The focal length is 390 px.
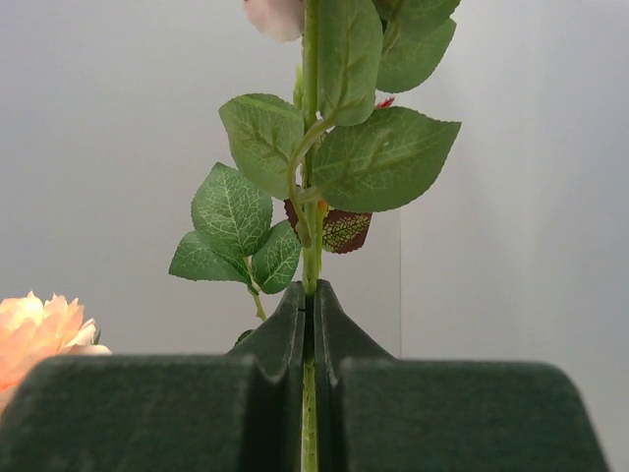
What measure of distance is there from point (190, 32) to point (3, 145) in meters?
0.256

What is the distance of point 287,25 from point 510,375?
0.112m

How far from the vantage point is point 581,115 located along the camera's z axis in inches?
13.07

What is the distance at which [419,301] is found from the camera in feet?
1.969

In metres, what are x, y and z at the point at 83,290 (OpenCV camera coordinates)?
(-0.295, 0.064, 0.487)

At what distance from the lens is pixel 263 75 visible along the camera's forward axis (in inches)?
20.62

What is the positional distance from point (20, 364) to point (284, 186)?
0.418 ft

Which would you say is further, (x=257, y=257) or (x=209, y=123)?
(x=209, y=123)

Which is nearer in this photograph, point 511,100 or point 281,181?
point 281,181

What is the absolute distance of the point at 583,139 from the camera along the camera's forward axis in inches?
13.09

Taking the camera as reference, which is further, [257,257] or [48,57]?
[48,57]

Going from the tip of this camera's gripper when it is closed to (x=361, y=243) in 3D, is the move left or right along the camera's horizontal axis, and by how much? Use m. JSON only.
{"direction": "right", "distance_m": 0.019}

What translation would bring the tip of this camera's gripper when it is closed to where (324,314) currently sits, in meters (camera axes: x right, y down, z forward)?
(0.004, 0.001, -0.043)

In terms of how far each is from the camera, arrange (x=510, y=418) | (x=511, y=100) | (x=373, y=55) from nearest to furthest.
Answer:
(x=510, y=418)
(x=373, y=55)
(x=511, y=100)

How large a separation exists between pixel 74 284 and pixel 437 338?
19.62 inches

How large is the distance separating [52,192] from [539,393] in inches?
21.60

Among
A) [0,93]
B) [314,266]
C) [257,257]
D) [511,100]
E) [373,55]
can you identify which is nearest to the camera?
[373,55]

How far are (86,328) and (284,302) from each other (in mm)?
116

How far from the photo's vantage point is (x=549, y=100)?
35.7cm

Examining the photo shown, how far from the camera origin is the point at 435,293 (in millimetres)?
558

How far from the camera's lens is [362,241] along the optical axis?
0.143 m

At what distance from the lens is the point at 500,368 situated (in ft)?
0.109

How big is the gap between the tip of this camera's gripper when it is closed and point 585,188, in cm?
31.1

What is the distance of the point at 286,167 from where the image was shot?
0.114 meters

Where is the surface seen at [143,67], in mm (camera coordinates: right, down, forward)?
(-212, -214, 474)

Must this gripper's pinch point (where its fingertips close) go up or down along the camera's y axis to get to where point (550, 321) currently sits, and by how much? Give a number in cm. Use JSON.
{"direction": "down", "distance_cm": 6.2}

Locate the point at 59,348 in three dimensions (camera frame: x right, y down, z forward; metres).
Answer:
(-0.109, 0.046, 0.163)
